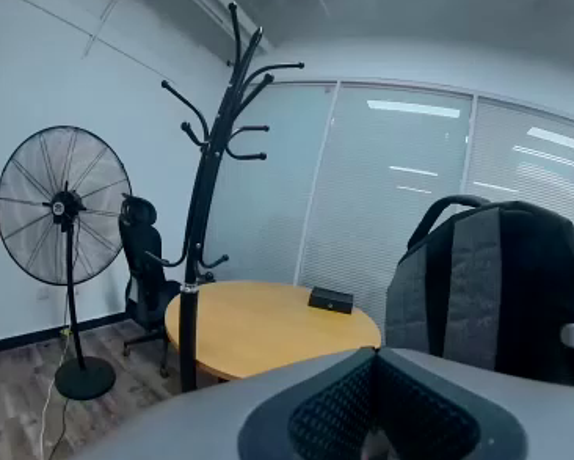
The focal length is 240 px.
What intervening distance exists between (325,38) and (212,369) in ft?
8.293

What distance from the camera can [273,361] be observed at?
2.345 ft

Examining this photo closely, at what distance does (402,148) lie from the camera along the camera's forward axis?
4.955ft

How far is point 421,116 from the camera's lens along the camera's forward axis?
4.758ft

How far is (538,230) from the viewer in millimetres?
153

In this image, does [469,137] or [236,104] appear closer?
[236,104]

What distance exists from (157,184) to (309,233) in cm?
136.3

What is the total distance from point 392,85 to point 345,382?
2.048 meters

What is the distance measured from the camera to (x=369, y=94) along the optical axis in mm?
1662

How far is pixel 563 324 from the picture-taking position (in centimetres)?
11.1

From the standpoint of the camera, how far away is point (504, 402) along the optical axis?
4.0 cm

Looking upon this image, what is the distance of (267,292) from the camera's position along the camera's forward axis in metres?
1.393

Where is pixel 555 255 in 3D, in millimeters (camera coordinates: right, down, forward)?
(257, 24, 132)

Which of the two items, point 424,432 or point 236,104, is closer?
point 424,432

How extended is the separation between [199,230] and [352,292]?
1294 mm

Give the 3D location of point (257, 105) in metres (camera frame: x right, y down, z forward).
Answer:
(-0.321, -1.159, 2.194)

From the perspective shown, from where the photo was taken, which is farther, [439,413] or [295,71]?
[295,71]

